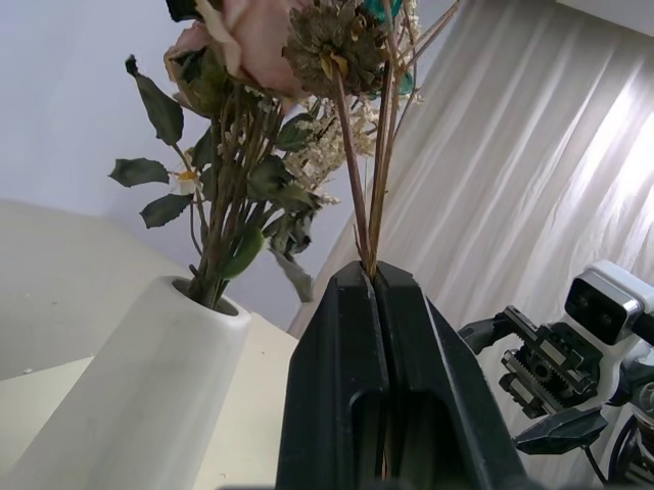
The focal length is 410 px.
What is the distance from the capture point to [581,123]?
1478 millimetres

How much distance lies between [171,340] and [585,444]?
0.257 metres

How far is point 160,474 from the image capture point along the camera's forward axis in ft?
0.551

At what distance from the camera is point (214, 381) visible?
18.0 centimetres

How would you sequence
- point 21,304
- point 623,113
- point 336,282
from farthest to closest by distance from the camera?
point 623,113 > point 21,304 > point 336,282

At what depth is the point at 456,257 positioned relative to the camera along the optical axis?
4.985 ft

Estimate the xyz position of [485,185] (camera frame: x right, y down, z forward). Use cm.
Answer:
(60.2, -23.5, 153.1)

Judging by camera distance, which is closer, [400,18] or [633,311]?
[400,18]

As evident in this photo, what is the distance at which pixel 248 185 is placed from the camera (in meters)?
0.170

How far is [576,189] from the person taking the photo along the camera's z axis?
4.786ft

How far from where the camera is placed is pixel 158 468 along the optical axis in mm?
167

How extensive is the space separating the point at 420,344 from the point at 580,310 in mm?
278

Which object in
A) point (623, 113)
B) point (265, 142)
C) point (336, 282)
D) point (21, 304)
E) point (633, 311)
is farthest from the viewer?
point (623, 113)

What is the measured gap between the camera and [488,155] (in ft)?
5.054

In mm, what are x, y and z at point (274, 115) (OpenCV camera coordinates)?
(-22, -53, 163)

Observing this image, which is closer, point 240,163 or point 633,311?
point 240,163

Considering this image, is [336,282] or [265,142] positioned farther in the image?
[265,142]

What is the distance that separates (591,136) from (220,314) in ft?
5.569

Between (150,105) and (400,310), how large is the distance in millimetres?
184

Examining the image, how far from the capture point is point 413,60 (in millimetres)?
111

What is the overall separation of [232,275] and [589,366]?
9.91 inches

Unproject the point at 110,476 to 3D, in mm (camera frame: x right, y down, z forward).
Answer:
(-83, 89, 153)

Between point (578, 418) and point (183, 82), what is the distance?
0.957ft
